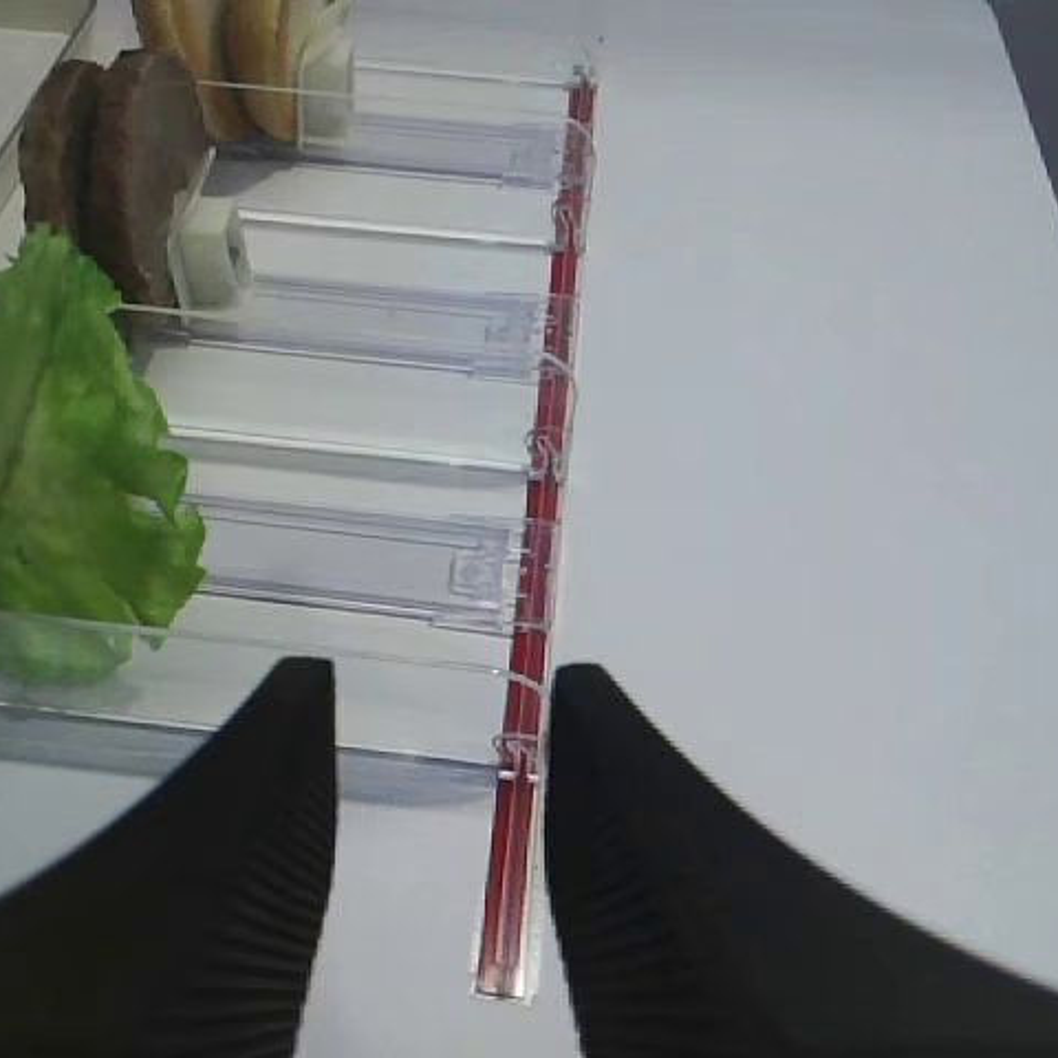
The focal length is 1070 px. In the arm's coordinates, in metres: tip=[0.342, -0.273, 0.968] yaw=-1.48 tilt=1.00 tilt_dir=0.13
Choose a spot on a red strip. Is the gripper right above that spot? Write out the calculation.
Red strip: pixel (516, 814)
Where the gripper would land: (483, 1017)
Gap right in the image ≈ 0.010 m
Gap up in the image ≈ 0.050 m
Image right, in the arm's axes = (cos(yaw), sin(yaw)) = (cos(-1.48), sin(-1.48)) = (0.091, -0.996)
Image up, in the arm's axes = (-sin(yaw), cos(yaw)) = (0.996, 0.091)
Move = gap right × image right + gap up × image up = 0.010 × (0.091, -0.996) + 0.050 × (0.996, 0.091) = (0.051, -0.005) m
New position = tip + move = (0.342, -0.273) + (0.051, -0.005) = (0.393, -0.278) m
Distance to move = √(0.051² + (-0.005)²) = 0.051 m
Lined up (within 0.02 m)? 0.051 ≥ 0.02, so no
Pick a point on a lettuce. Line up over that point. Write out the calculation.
Lettuce: pixel (31, 490)
Where the gripper would land: (483, 1017)
Gap right in the image ≈ -0.116 m
Gap up in the image ≈ 0.117 m
Image right, in the arm's axes = (cos(yaw), sin(yaw)) = (cos(-1.48), sin(-1.48)) = (0.091, -0.996)
Image up, in the arm's axes = (-sin(yaw), cos(yaw)) = (0.996, 0.091)
Move = gap right × image right + gap up × image up = -0.116 × (0.091, -0.996) + 0.117 × (0.996, 0.091) = (0.106, 0.126) m
New position = tip + move = (0.342, -0.273) + (0.106, 0.126) = (0.448, -0.147) m
Distance to move = √(0.106² + 0.126²) = 0.165 m
Already lined up (within 0.02 m)? 0.165 ≥ 0.02, so no
